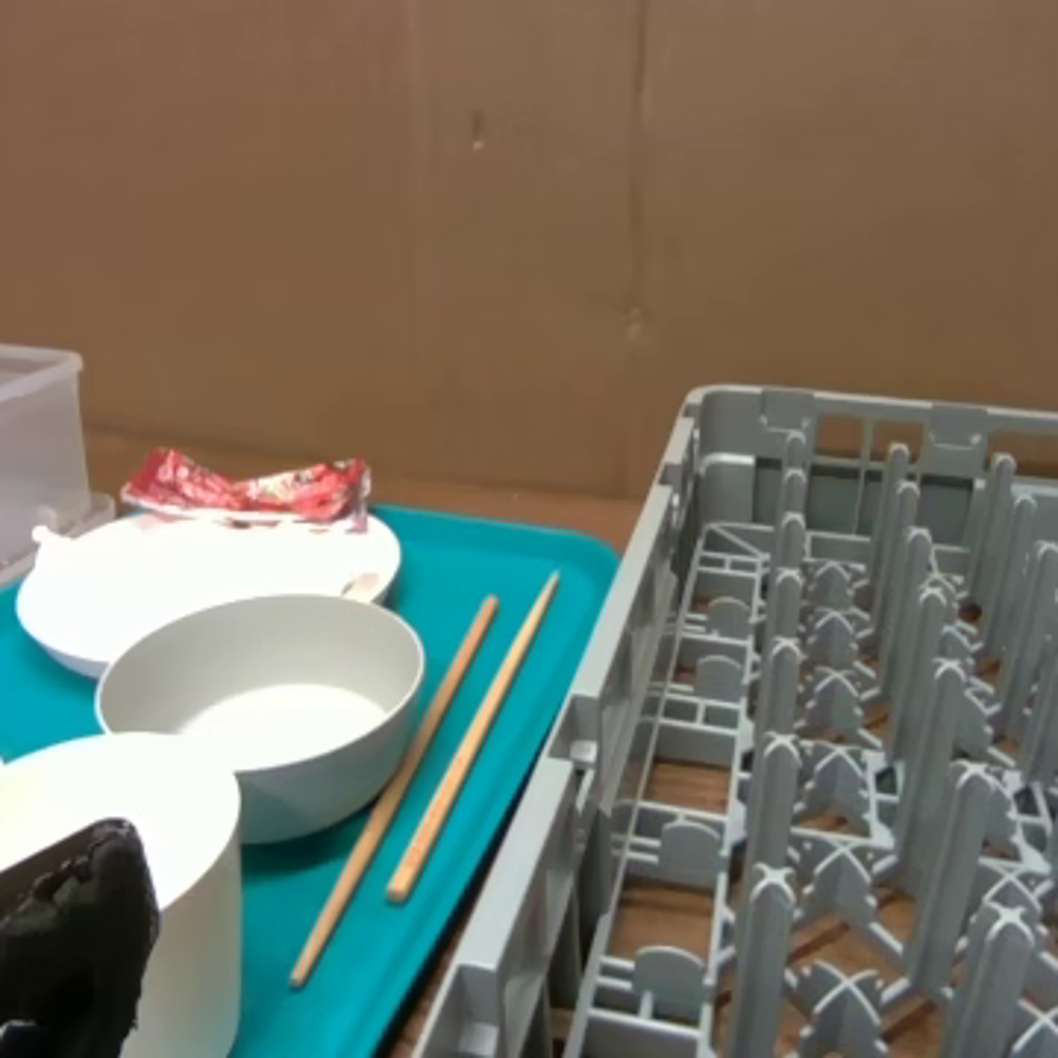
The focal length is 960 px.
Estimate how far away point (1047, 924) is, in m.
0.30
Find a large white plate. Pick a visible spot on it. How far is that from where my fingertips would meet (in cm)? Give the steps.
Where the fingertips would meet: at (601, 876), depth ≈ 9.5 cm
Large white plate: at (157, 568), depth ≈ 51.9 cm
Forward = object depth - fingertip depth = 51.9 - 9.5 = 42.4 cm
Right of the fingertips ≈ -24.3 cm
Down from the fingertips ≈ -1.1 cm
Straight-line distance = √(forward² + right² + down²) = √(42.4² + (-24.3)² + (-1.1)²) = 48.9 cm
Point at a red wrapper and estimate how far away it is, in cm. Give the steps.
Location: (321, 495)
Opposite edges: (135, 474), (366, 495)
Apparent size = √((366 - 135)² + (495 - 474)²) = 232 px
Physical size ≈ 12.9 cm
Depth = focal length × physical size / apparent size = 960 × 12.9 / 232 = 53.4 cm
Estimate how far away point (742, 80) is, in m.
0.53
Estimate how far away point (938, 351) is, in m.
0.56
